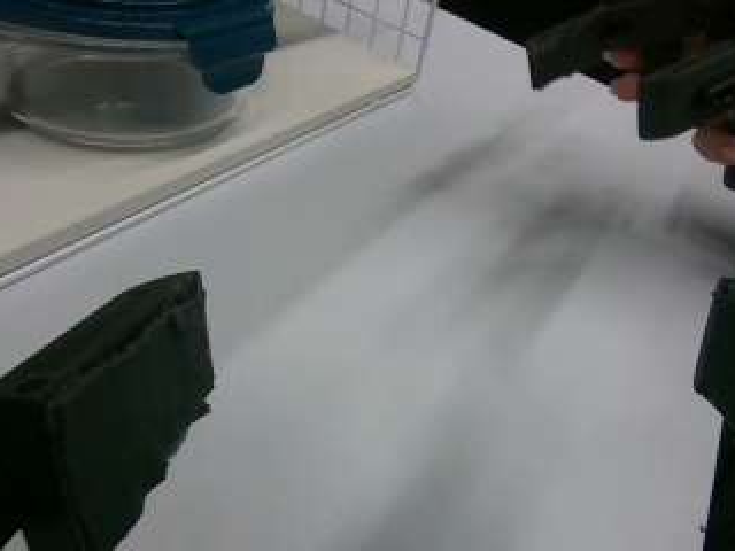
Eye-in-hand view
> Check whether the distance from the camera to the point at [375, 329] exceeds 14 cm. (Y/N)
Y
> Is the point at [414, 260] less than 55 cm away from where the picture was taken? (Y/N)
Y
> Please identify which of the container @ [127, 79] and the point at [646, 526] is nearest the camera. Answer "not visible" if you can't see it.
the point at [646, 526]
